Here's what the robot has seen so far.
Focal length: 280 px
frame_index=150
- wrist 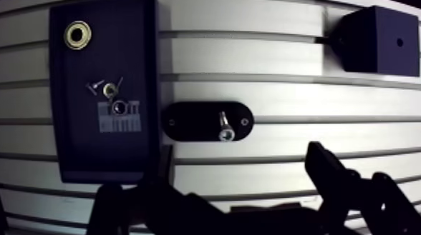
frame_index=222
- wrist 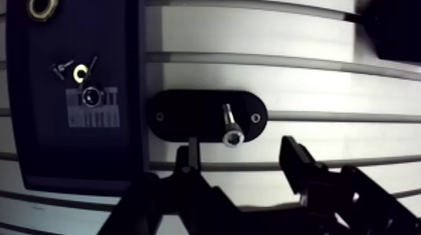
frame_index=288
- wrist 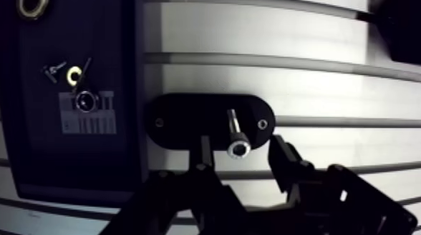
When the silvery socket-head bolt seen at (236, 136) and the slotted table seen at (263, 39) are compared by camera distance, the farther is the slotted table.
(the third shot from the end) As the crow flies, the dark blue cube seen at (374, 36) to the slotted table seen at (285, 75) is 121 millimeters.
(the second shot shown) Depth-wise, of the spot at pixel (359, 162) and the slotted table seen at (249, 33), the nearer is the slotted table seen at (249, 33).
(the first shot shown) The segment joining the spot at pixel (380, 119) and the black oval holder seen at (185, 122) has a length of 277 millimeters.
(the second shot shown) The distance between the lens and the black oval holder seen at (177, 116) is 228 millimeters.
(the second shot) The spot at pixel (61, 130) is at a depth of 231 millimeters.
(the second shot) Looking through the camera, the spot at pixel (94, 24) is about 213 millimeters away.
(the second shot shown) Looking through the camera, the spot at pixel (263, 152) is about 256 millimeters away.
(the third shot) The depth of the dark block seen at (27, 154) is 211 millimeters.
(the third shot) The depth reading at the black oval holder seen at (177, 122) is 214 millimeters.
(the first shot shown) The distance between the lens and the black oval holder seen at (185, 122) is 305 millimeters.
